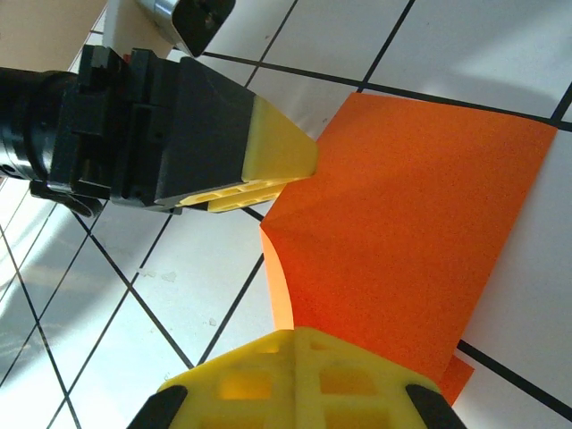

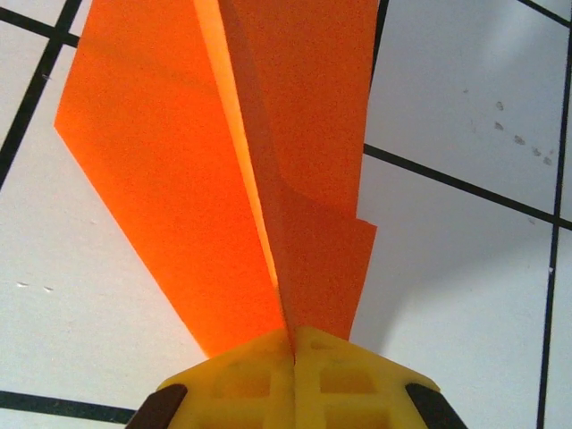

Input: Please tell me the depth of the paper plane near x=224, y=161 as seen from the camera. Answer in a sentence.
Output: The camera sees the paper plane near x=224, y=161 at a depth of 113 mm.
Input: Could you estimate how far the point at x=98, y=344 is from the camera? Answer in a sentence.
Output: Relative to the camera, the point at x=98, y=344 sits at a depth of 97 mm.
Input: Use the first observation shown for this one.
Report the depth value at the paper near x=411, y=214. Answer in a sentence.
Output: The camera is separated from the paper near x=411, y=214 by 161 mm.
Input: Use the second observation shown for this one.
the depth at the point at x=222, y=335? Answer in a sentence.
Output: The depth of the point at x=222, y=335 is 106 mm.
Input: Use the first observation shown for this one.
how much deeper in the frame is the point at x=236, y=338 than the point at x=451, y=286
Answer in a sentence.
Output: Relative to the point at x=451, y=286, the point at x=236, y=338 is further back by 59 mm.
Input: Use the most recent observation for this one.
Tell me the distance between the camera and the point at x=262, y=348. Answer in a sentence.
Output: Looking through the camera, the point at x=262, y=348 is about 78 mm away.
